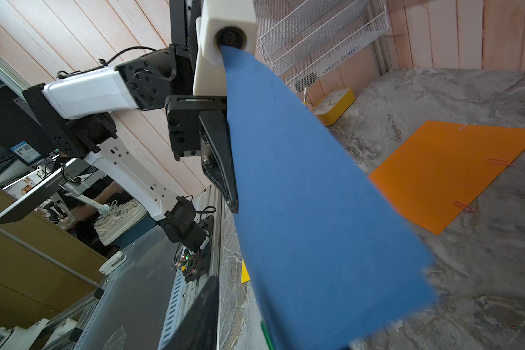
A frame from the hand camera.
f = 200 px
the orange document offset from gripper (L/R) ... Right by 313 millimetres
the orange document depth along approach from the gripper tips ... 229 millimetres
